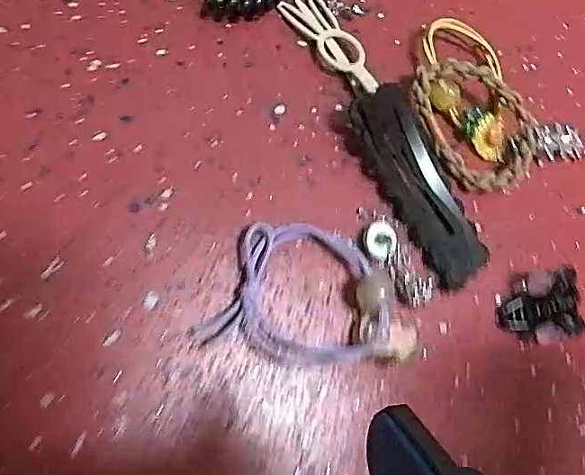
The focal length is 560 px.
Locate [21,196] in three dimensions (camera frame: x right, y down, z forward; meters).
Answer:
(-0.089, -0.014, 0.168)

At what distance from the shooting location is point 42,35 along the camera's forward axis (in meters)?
0.183

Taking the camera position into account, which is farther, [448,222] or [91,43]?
[448,222]

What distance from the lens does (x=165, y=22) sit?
0.199 metres

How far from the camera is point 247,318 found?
18.4 cm

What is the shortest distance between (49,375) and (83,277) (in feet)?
0.111

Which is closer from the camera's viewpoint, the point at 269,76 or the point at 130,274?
the point at 130,274

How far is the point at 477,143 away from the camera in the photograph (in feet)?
0.751

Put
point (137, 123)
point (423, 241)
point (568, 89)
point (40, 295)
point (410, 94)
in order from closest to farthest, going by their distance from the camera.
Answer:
point (40, 295) → point (137, 123) → point (423, 241) → point (410, 94) → point (568, 89)

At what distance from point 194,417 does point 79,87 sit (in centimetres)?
12.1

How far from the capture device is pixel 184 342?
17.5cm

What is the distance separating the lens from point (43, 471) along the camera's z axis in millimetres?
151

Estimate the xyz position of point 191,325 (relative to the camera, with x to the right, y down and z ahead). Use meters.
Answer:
(-0.032, 0.029, 0.177)

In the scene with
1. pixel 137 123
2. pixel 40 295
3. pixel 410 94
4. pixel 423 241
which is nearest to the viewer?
pixel 40 295

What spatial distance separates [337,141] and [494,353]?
10.5 centimetres

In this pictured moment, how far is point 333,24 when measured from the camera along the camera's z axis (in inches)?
8.64

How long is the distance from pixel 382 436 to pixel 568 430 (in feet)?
0.536

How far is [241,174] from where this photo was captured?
7.66 inches

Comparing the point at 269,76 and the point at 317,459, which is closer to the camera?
the point at 317,459

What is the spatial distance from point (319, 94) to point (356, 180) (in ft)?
0.119

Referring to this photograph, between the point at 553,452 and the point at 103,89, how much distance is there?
239 millimetres

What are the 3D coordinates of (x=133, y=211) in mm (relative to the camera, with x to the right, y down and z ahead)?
(-52, -9, 179)

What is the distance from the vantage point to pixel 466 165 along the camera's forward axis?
23.0 centimetres
